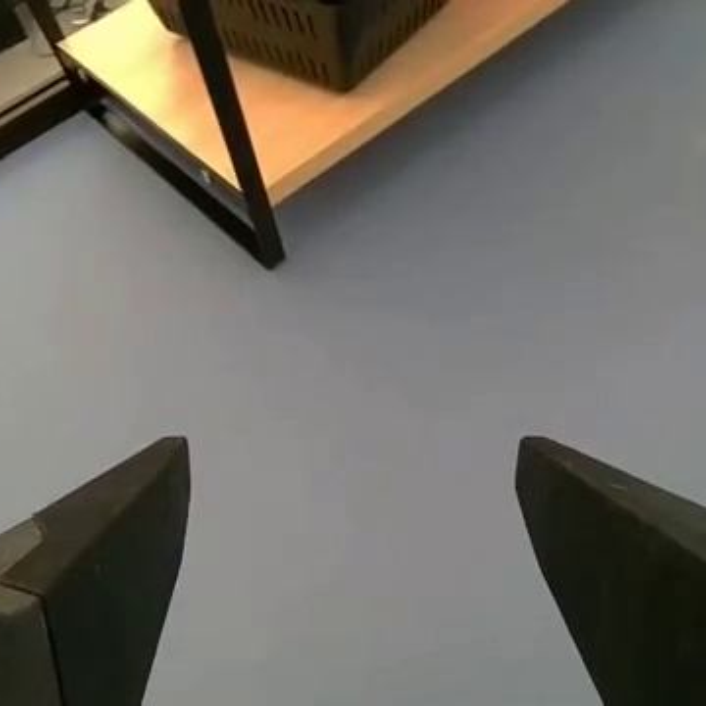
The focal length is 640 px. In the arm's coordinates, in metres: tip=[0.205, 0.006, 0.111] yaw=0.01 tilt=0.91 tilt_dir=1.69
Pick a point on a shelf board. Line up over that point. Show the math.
Shelf board: pixel (310, 124)
Going straight down, the gripper lands at: (374, 614)
Offset right in the image ~ -0.012 m
Offset up in the image ~ 0.206 m
Image right, in the arm's axes = (cos(yaw), sin(yaw)) = (cos(0.01), sin(0.01)) = (1.000, 0.010)
Image up, in the arm's axes = (-sin(yaw), cos(yaw)) = (-0.010, 1.000)
Move = offset right * image right + offset up * image up = -0.012 * (1.000, 0.010) + 0.206 * (-0.010, 1.000) = (-0.014, 0.206) m
Target = tip + move = (0.205, 0.006) + (-0.014, 0.206) = (0.191, 0.212) m
Distance to move = sqrt((-0.014)**2 + 0.206**2) = 0.206 m
Lined up already (within 0.02 m)? 0.206 >= 0.02, so no
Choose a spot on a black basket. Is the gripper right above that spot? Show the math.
Black basket: pixel (324, 40)
Going straight down, the gripper lands at: (374, 614)
Offset right in the image ~ -0.002 m
Offset up in the image ~ 0.225 m
Image right, in the arm's axes = (cos(yaw), sin(yaw)) = (cos(0.01), sin(0.01)) = (1.000, 0.010)
Image up, in the arm's axes = (-sin(yaw), cos(yaw)) = (-0.010, 1.000)
Move = offset right * image right + offset up * image up = -0.002 * (1.000, 0.010) + 0.225 * (-0.010, 1.000) = (-0.004, 0.225) m
Target = tip + move = (0.205, 0.006) + (-0.004, 0.225) = (0.201, 0.231) m
Distance to move = sqrt((-0.004)**2 + 0.225**2) = 0.225 m
Lined up (within 0.02 m)? 0.225 >= 0.02, so no
